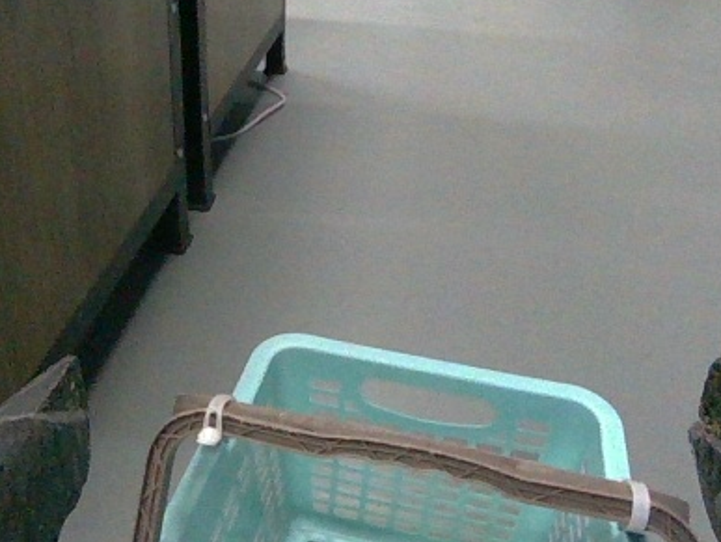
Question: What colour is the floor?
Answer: The floor is grey.

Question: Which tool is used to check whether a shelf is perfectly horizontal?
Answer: A spirit level.

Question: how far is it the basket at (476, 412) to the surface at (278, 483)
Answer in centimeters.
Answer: 17.5 centimeters

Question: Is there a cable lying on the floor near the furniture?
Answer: Yes, a cable is lying on the floor beside the furniture.

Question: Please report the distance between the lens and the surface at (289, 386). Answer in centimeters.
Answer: 62.8 centimeters

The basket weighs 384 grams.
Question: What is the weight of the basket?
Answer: The basket weighs 384 grams.

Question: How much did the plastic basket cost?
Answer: Can't tell from the photo.

